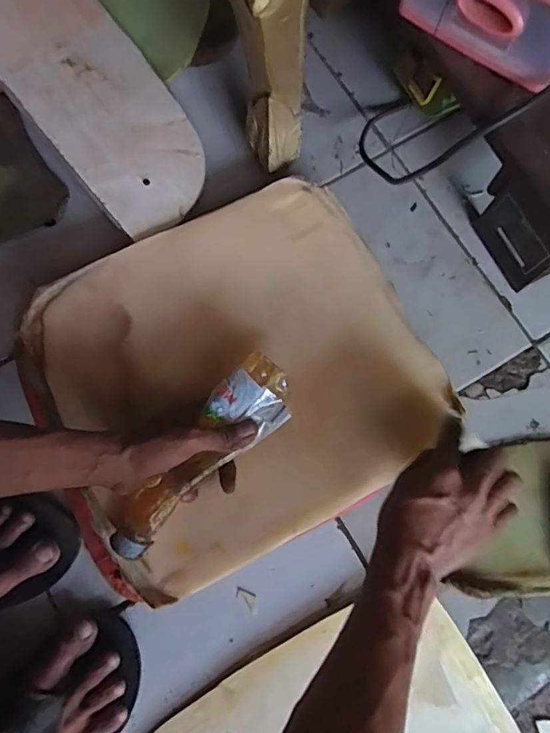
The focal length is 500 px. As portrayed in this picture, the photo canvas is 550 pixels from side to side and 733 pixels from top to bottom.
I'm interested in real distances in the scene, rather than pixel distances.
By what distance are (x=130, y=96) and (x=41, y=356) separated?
324 millimetres

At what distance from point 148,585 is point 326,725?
228 millimetres

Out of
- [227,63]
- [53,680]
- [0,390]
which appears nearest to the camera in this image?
[53,680]

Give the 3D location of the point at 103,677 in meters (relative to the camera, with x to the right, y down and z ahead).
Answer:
(-0.164, 0.297, 0.468)

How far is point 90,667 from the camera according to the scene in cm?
46.9

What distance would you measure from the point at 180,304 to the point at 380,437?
0.25 m

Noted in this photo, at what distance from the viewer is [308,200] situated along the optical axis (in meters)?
0.57

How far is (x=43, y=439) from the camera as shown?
1.309 feet

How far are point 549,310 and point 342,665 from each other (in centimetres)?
45.8

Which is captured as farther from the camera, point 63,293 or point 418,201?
point 418,201

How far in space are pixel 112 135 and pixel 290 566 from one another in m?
0.52

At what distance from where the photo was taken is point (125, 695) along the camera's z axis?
469mm

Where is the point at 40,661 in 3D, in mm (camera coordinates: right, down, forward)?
(-224, 282, 468)

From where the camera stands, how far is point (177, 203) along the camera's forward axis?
1.873 ft

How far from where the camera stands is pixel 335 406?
1.675 ft

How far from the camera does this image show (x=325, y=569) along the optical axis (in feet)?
1.68

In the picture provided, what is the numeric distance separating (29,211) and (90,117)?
5.11 inches

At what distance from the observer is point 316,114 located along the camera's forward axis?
644 millimetres

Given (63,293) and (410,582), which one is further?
(63,293)

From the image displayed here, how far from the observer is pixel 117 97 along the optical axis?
0.59 m

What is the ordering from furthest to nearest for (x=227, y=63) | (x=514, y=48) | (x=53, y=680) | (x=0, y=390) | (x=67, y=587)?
(x=227, y=63) > (x=0, y=390) > (x=67, y=587) > (x=53, y=680) > (x=514, y=48)

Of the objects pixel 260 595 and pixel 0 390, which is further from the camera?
pixel 0 390

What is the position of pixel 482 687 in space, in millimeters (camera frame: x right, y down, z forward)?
(204, 317, 481)
